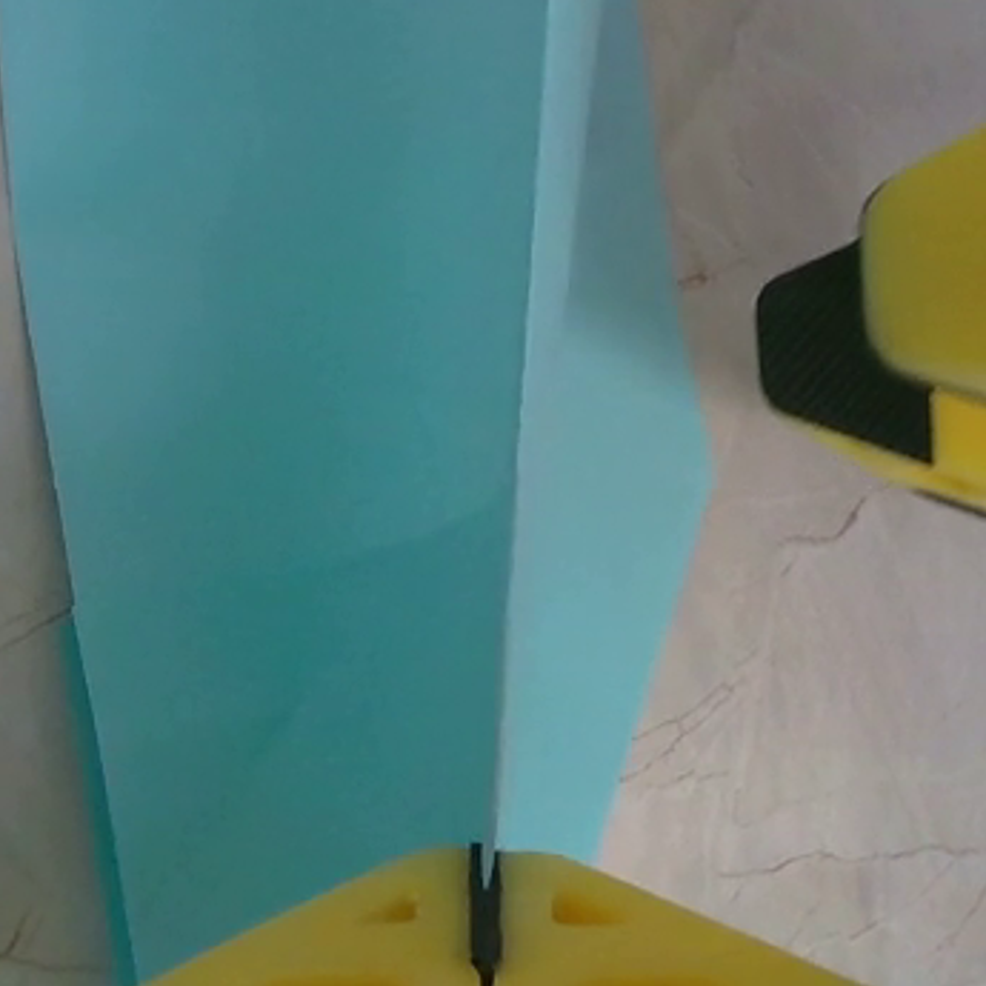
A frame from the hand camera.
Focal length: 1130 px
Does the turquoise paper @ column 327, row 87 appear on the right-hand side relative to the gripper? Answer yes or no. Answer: no
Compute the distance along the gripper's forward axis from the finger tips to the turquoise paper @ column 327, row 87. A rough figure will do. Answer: 3 in from the fingertips.
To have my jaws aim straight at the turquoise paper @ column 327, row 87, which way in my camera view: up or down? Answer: That's a move up.
